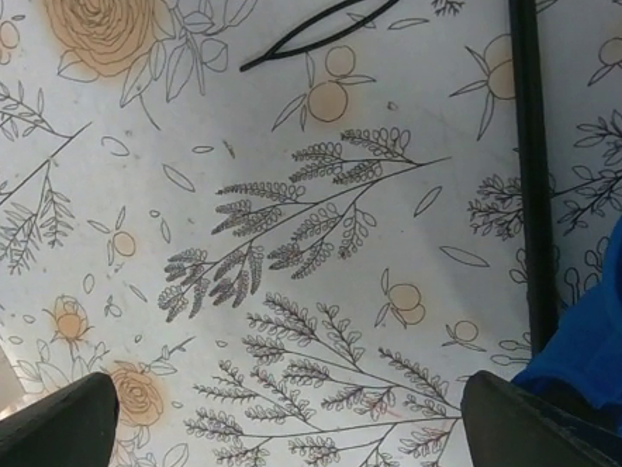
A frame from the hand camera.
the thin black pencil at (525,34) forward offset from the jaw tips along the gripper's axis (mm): 58
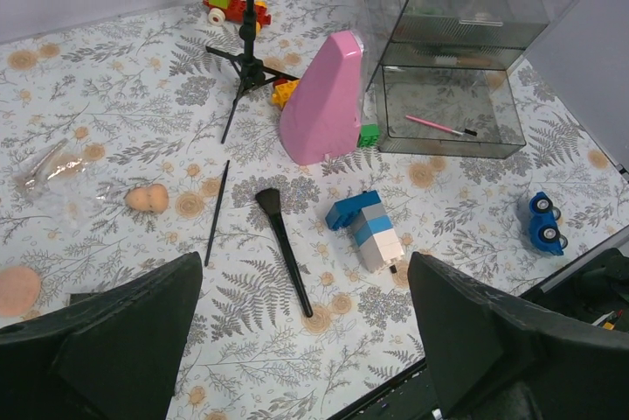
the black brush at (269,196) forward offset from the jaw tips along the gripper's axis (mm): 287
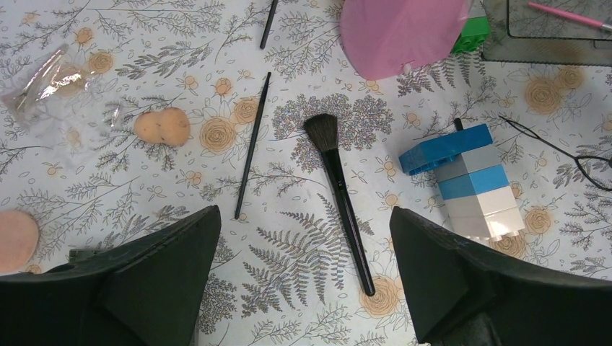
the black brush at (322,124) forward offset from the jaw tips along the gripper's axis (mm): 166
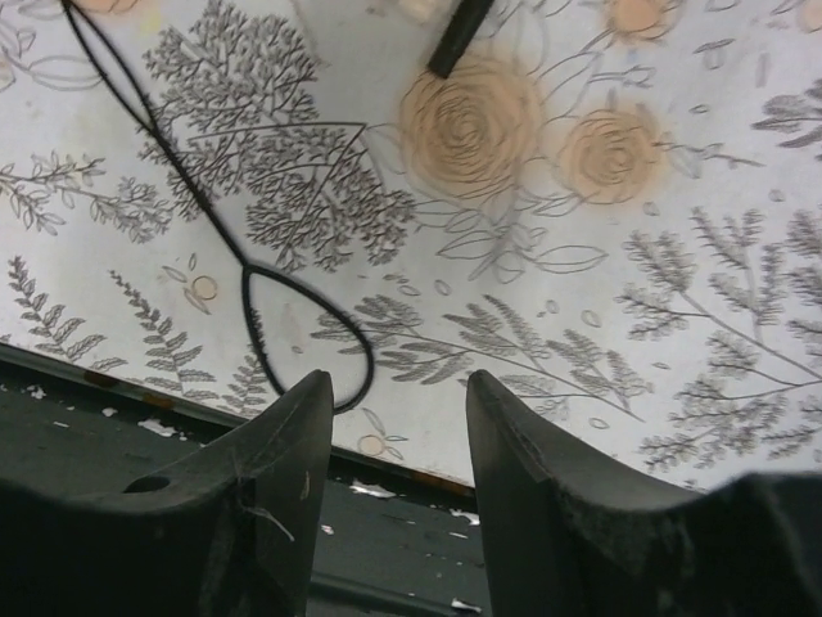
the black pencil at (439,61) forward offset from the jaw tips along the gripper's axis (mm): 65
